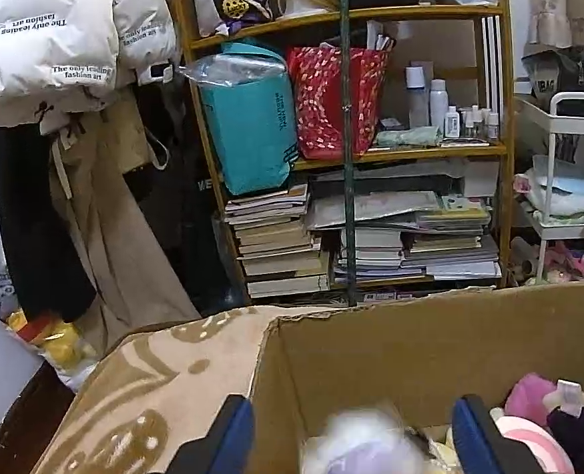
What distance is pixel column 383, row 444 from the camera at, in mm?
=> 150
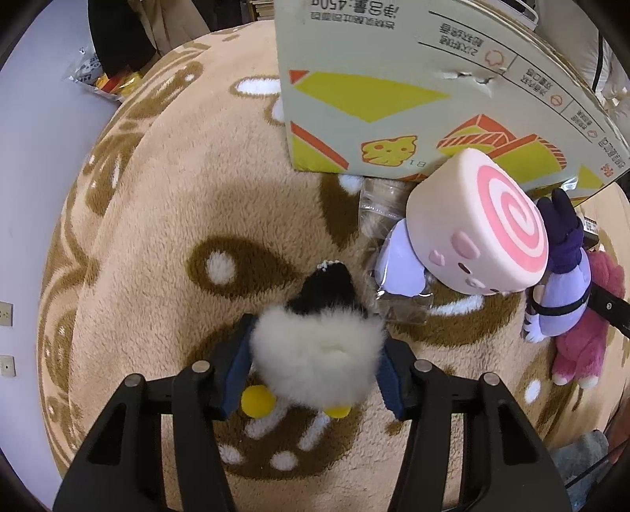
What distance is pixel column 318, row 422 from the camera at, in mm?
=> 114
